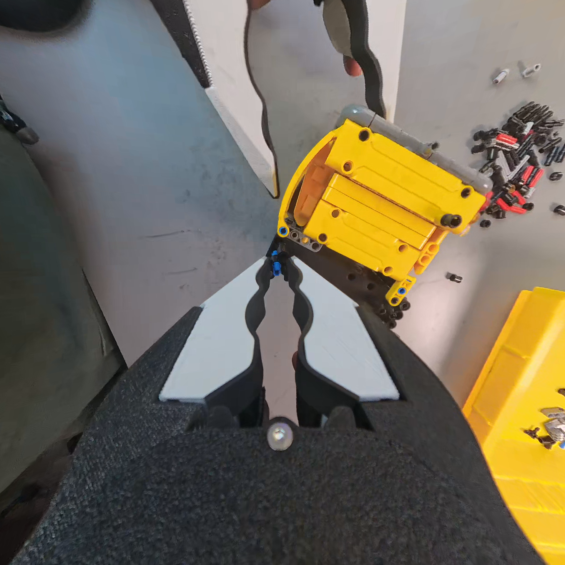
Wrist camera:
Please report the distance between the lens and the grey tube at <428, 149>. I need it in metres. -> 0.124 m
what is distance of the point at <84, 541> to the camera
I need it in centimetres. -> 3.8 cm
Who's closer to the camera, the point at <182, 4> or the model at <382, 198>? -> The point at <182, 4>
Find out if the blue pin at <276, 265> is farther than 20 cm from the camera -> No
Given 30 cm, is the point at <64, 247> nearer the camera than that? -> Yes
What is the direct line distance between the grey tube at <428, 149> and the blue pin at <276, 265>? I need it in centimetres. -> 10.1 cm
